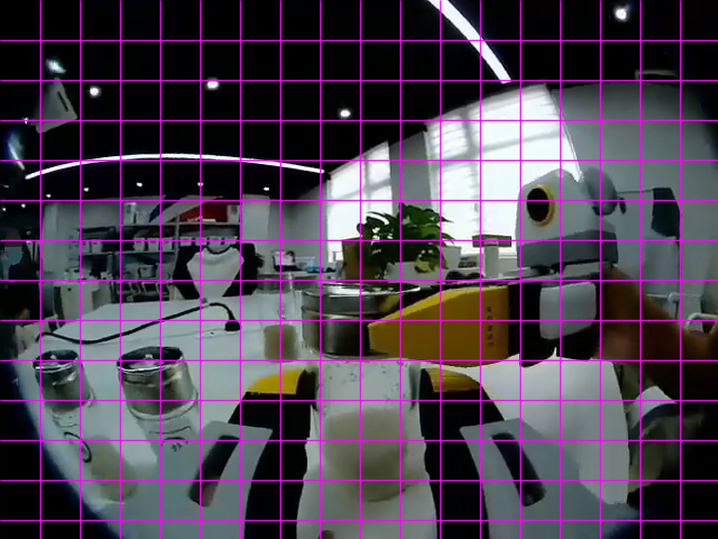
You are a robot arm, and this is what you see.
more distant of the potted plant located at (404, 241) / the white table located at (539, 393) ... The potted plant.
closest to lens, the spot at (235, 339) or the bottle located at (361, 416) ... The bottle located at (361, 416).
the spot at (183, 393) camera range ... 7.6 cm.
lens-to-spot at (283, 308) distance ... 29.7 cm.
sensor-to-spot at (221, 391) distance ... 19.5 cm.
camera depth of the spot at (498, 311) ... 6.7 cm.
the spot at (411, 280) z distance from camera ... 87.2 cm.
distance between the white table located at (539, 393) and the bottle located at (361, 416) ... 19.8 cm.
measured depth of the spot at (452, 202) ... 246.1 cm.
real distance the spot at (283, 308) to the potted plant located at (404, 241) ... 65.7 cm.
